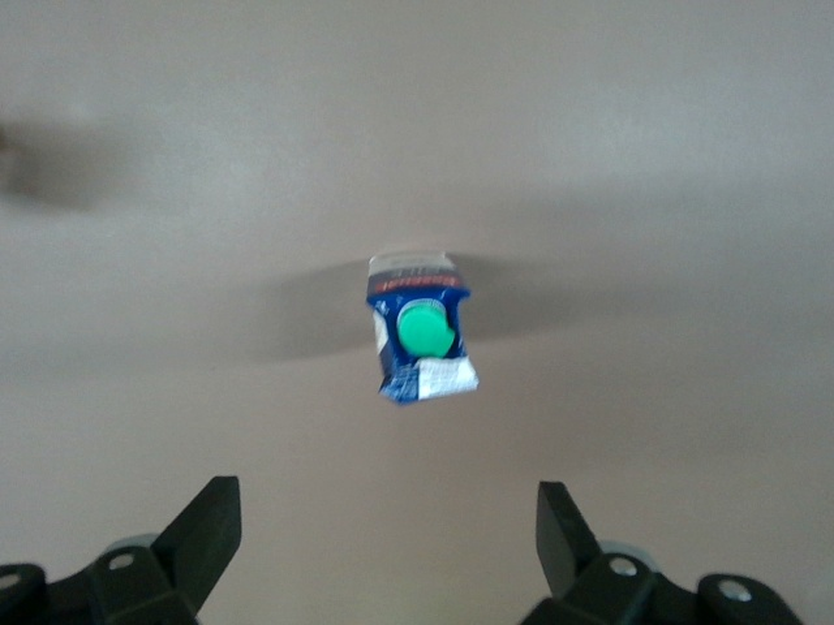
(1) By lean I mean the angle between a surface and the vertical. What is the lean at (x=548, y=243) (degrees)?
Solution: 90
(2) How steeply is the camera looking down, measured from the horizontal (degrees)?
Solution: 76
